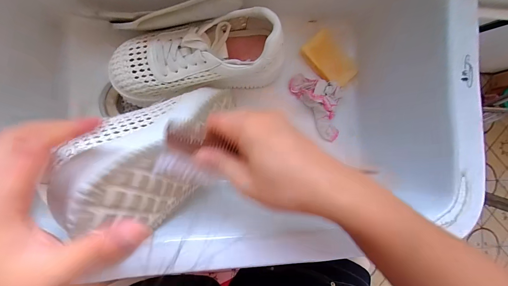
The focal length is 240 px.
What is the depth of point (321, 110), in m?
0.387
